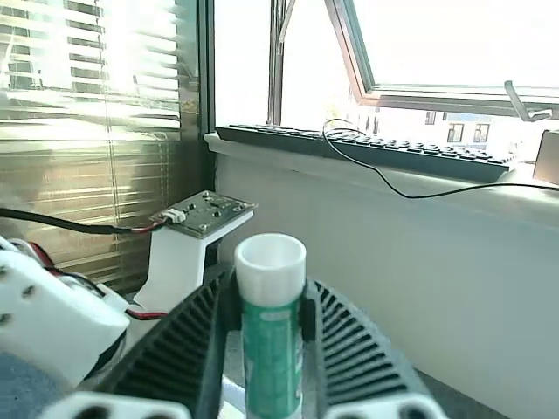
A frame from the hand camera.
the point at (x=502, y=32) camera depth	75.8 centimeters
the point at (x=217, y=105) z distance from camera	78.5 centimeters
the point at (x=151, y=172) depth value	73.6 centimeters
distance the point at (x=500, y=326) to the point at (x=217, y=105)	61.3 centimeters
